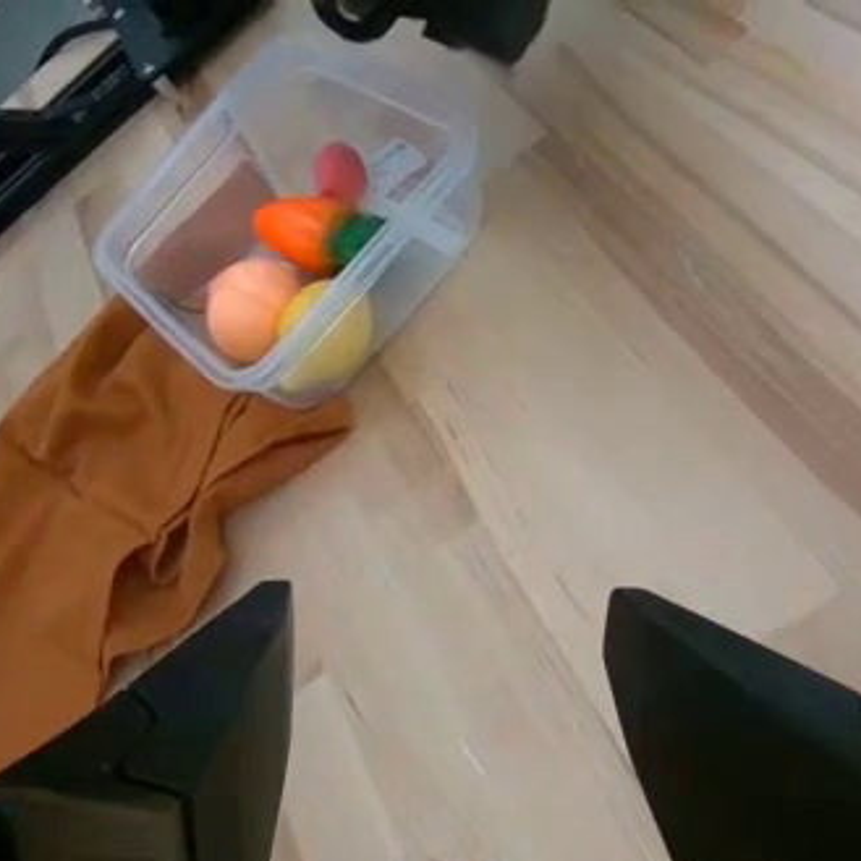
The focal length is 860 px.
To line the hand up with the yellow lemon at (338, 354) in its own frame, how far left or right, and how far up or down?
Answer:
1.9 centimetres left, 3.0 centimetres down.
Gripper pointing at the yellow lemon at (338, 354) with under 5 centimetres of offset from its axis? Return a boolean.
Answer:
True
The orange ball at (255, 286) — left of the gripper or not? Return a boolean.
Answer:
True
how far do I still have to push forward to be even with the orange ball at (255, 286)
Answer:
About 33.1 centimetres.
